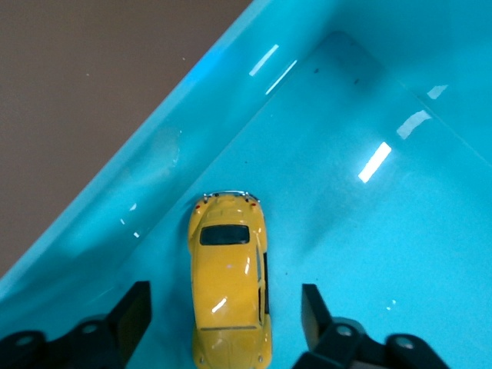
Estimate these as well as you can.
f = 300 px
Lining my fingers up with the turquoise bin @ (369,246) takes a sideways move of 4 in to the right.
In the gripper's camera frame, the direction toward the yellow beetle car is up.
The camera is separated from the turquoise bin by 7 in.
